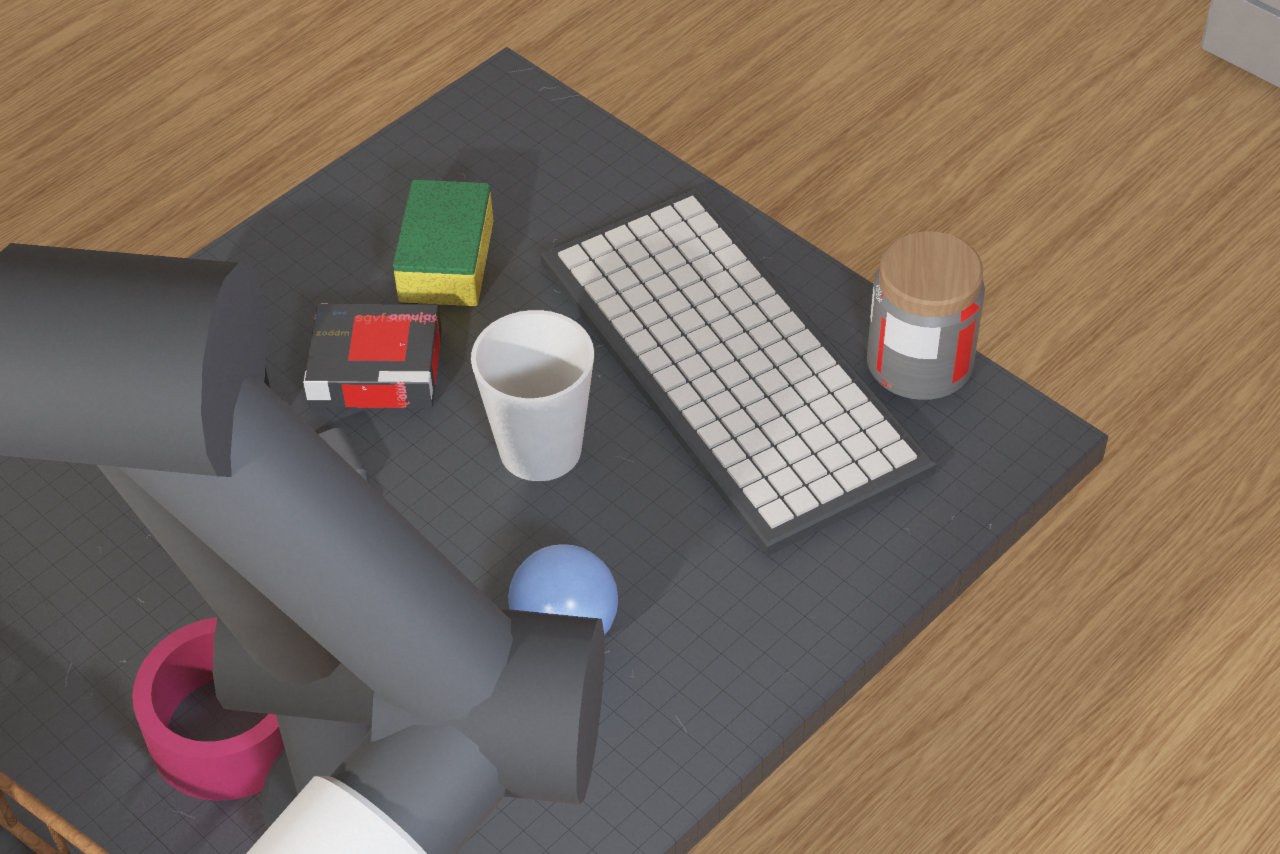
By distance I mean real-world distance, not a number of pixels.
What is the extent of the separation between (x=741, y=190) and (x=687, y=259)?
1047 mm

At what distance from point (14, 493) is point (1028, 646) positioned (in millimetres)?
1083

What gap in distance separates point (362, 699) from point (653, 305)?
48.8 cm

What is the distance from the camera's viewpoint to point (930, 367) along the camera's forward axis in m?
1.41

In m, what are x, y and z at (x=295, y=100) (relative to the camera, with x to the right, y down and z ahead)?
(-0.427, -0.405, 2.658)

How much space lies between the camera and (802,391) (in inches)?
56.16

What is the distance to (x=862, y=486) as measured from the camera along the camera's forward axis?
137.8 centimetres

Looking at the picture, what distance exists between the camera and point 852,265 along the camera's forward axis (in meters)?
2.46

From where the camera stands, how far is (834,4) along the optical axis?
9.046 ft

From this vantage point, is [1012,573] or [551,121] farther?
[1012,573]

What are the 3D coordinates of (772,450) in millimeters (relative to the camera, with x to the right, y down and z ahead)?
(86, 15, 1395)

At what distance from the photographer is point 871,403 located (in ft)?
4.66

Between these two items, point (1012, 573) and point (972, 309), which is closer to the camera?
point (972, 309)

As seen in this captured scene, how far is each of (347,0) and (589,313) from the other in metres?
1.43

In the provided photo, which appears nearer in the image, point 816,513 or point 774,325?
point 816,513

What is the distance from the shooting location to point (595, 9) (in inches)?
108.65

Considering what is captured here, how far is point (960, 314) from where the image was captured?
1382 mm
